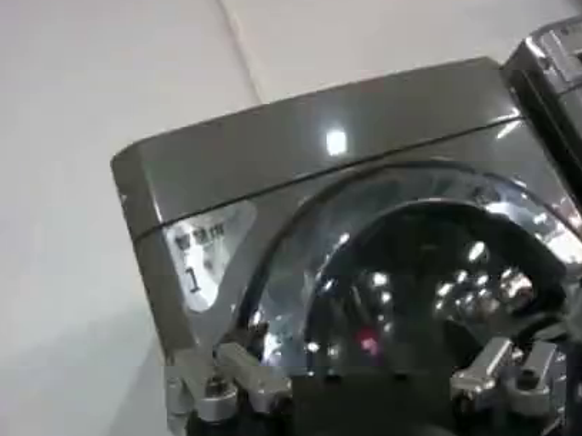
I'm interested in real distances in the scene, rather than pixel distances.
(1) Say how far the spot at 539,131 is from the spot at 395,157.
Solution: ~0.34 meters
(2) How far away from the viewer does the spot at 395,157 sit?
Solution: ~0.70 meters
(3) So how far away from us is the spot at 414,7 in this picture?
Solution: ~1.92 meters
